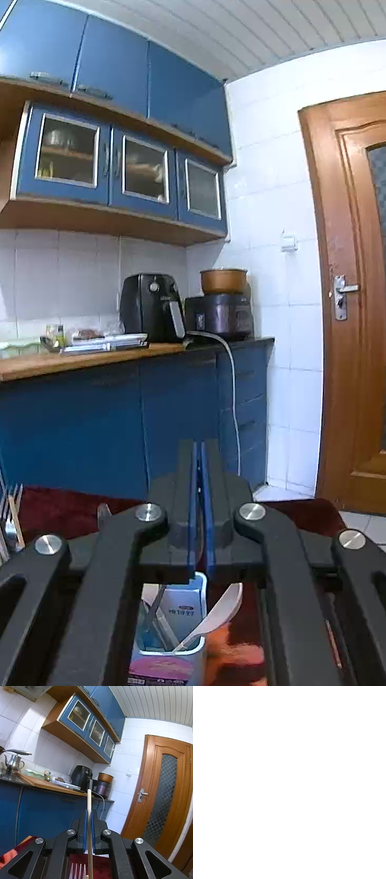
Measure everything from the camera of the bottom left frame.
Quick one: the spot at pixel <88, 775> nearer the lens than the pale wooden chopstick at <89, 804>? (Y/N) N
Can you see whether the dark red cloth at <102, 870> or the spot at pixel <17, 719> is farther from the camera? The spot at pixel <17, 719> is the farther one.
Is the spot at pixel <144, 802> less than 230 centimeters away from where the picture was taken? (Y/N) Y
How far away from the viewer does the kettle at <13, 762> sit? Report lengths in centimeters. It's 63.9 centimeters away.
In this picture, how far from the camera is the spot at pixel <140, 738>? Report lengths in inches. Depth: 57.1 inches.
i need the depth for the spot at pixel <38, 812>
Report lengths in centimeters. Roughly 52.4 centimeters.
